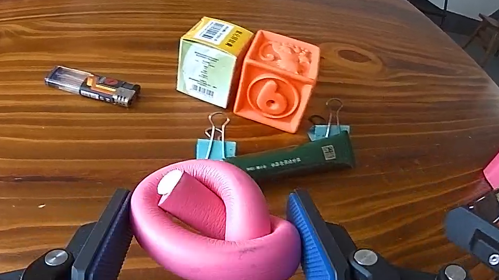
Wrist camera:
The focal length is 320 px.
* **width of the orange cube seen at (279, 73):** 5 cm
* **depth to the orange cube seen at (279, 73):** 22 cm
